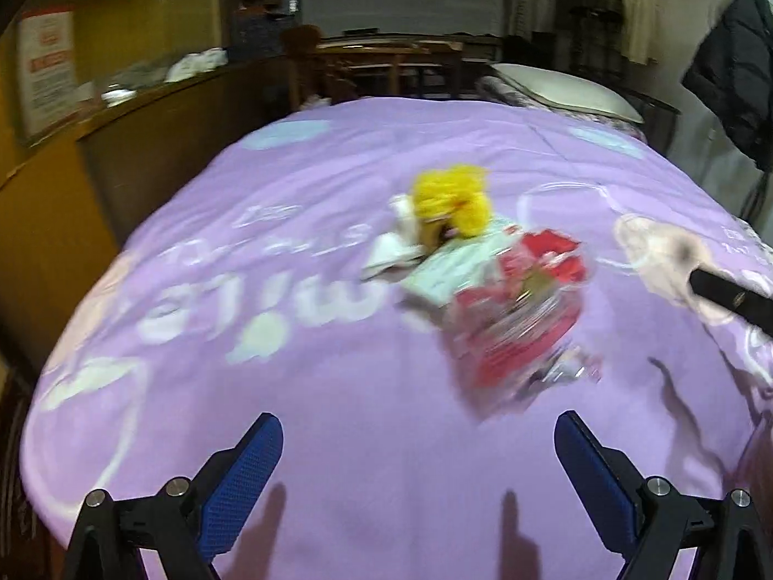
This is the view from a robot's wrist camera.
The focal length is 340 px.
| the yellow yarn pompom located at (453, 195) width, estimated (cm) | 4.9 |
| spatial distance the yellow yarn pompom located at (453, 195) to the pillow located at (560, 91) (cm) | 134.2 |
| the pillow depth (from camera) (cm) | 107.4 |
